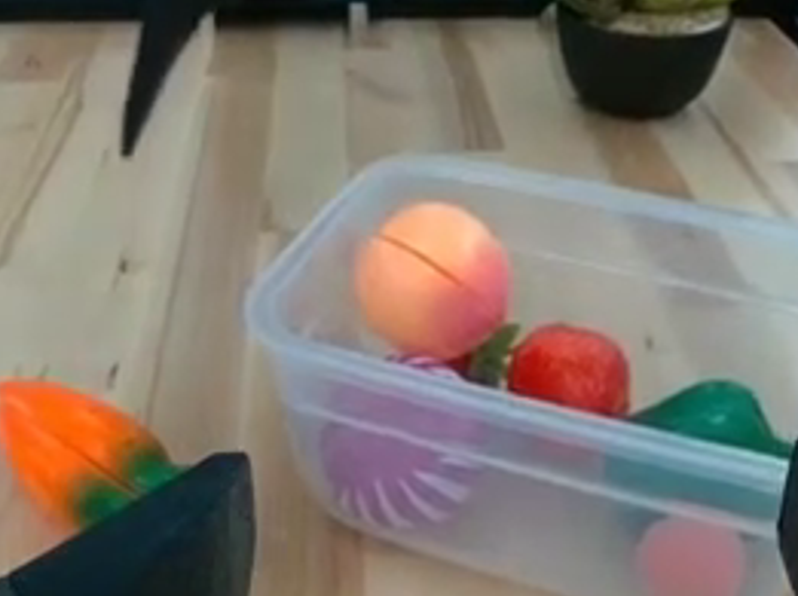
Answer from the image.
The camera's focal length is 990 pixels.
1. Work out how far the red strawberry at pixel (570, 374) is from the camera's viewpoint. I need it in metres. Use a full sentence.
The camera is separated from the red strawberry at pixel (570, 374) by 0.326 m.
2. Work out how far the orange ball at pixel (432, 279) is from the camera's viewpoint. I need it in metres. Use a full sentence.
The camera is separated from the orange ball at pixel (432, 279) by 0.312 m.
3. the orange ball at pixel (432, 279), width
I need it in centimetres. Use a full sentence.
The span of the orange ball at pixel (432, 279) from edge to edge is 5.2 cm.
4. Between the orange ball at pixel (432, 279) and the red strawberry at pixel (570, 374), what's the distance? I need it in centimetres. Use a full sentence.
Measured in 3D, the distance from the orange ball at pixel (432, 279) to the red strawberry at pixel (570, 374) is 5.6 cm.
